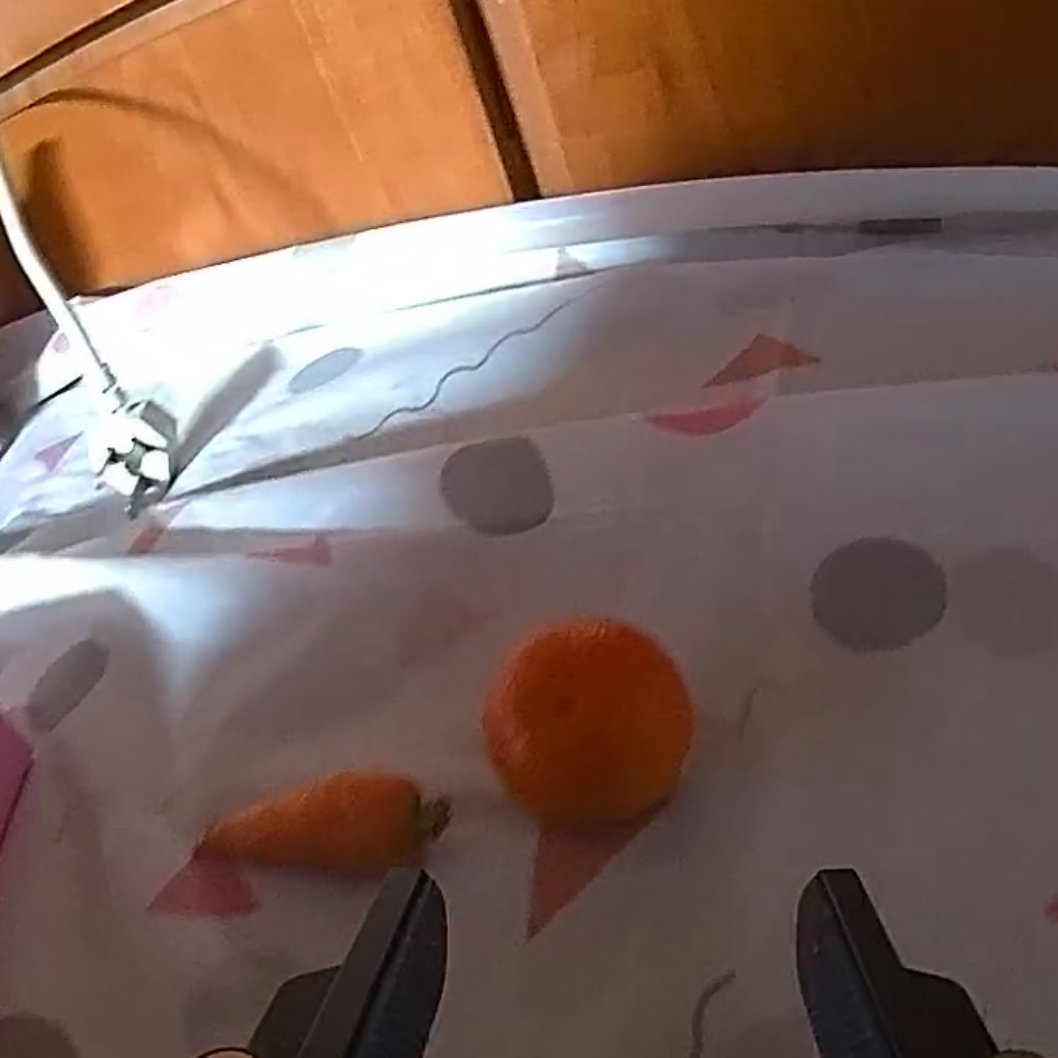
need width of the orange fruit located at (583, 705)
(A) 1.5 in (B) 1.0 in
A

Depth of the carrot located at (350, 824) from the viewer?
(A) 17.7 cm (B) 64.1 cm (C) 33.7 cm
A

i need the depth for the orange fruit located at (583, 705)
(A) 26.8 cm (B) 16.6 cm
B

